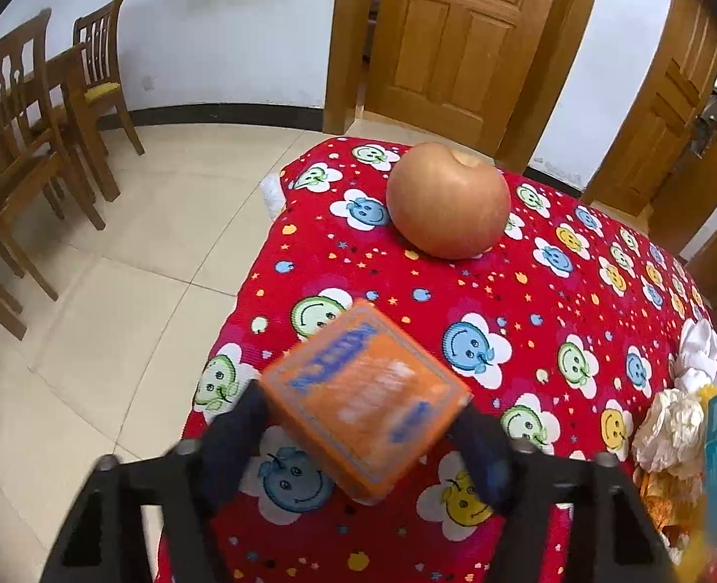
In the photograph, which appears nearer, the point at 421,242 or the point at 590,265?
the point at 421,242

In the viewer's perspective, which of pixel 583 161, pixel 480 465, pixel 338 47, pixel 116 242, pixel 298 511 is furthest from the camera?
pixel 583 161

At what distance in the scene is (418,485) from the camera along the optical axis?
10.5 centimetres

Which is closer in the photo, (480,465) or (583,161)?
(480,465)

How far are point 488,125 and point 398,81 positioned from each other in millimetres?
517

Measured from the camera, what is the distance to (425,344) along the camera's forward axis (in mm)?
143

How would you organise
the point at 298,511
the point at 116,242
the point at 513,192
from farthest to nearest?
1. the point at 116,242
2. the point at 513,192
3. the point at 298,511

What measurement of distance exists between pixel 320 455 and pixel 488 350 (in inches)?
4.07

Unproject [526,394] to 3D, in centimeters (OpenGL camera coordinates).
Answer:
(8.5, -5.1, -13.3)

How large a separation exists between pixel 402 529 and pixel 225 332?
0.12 meters

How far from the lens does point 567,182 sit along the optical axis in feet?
3.97

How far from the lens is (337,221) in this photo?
0.19 m

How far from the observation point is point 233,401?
0.11 metres

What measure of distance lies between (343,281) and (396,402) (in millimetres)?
86

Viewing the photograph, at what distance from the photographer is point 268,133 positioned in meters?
1.33

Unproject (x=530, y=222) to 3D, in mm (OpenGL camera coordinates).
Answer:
(140, 57, -219)

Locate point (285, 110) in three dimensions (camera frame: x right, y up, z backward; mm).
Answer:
(-351, 884, -1283)

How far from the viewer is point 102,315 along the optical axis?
2.330 ft

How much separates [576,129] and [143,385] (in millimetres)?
1840

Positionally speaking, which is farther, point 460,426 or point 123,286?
point 123,286

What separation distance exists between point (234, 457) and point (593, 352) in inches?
7.99

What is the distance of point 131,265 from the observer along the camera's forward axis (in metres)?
0.82

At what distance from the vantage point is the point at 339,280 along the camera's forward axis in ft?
0.52
